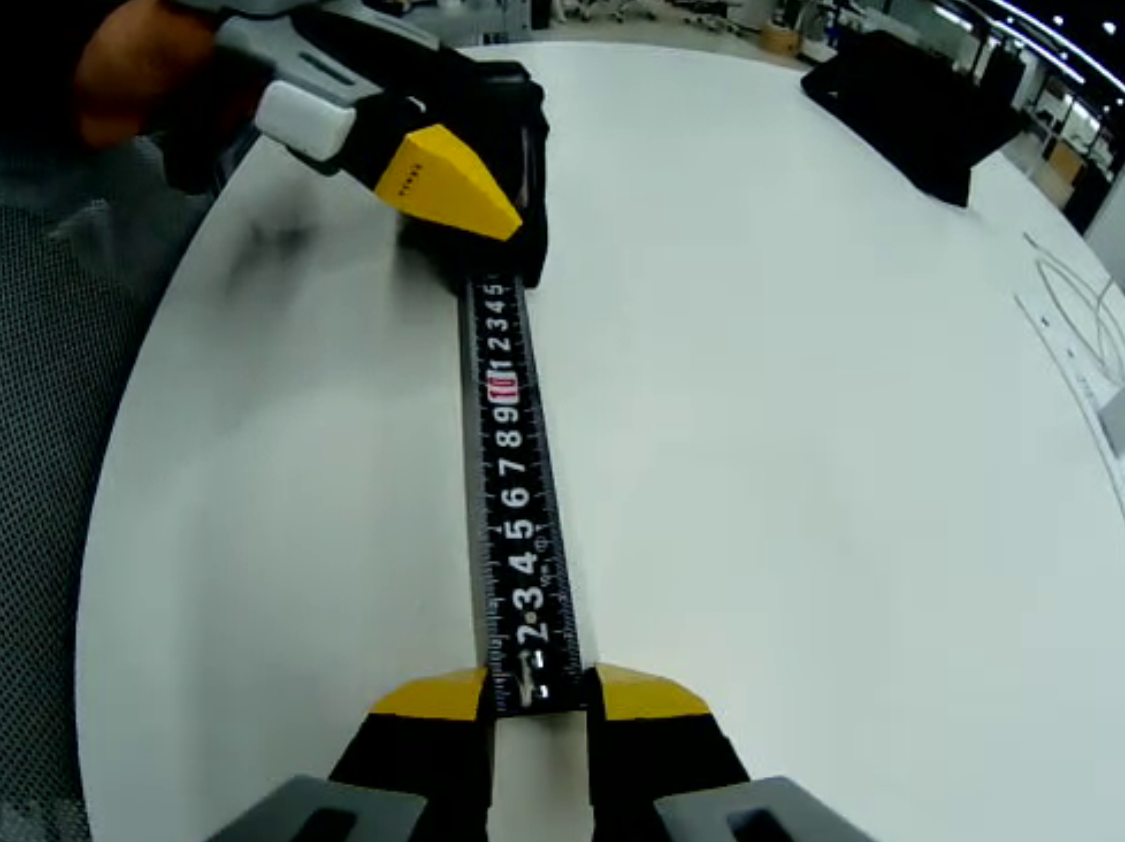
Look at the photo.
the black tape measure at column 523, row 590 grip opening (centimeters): 2.3
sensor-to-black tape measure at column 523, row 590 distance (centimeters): 12.4
